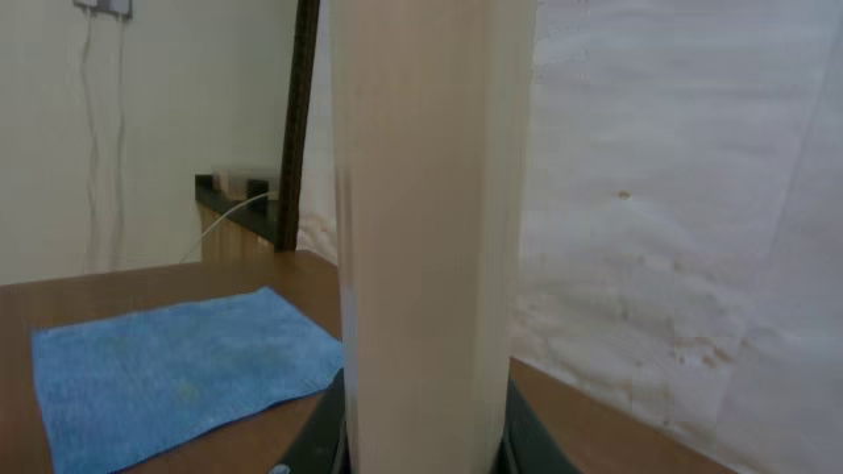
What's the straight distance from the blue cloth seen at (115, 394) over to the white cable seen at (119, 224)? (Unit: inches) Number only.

49.4

